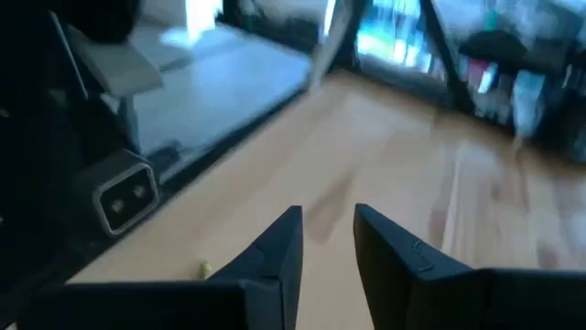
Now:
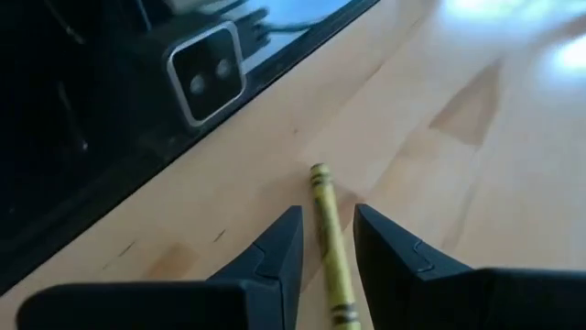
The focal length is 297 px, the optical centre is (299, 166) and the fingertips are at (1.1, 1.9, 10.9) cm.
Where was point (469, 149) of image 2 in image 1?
[320, 245]
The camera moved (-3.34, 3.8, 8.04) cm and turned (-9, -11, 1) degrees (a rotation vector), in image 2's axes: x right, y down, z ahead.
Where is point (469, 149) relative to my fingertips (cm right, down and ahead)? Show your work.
Match in image 1: (320, 245)
Lens distortion: small
Without the rotation = (320, 245) rotated by (9, 11, -1) degrees = (378, 197)
Disparity in x = 378 - 469 = -91 px
Pixels from centre = 378 - 299 = 79 px
Depth = (focal length * move right - pixels from centre * move ahead) / disparity = (297 * (-3.34) - 79 * 8.04) / (-91) = (-991.98 - 635.16) / (-91) = -1627.14 / (-91) = 17.9 cm
Right of the camera = (x - centre x) * depth / focal length = (469 - 299) * 17.9 / 297 = 10.2 cm
Down from the camera = (y - centre y) * depth / focal length = (149 - 166) * 17.9 / 297 = -1.0 cm
From the fingertips = (right, down, depth) - fingertips = (10.2, -1.0, 17.9) - (1.1, 1.9, 10.9) = (9.1, -2.9, 7.0) cm
Between the fingers? no
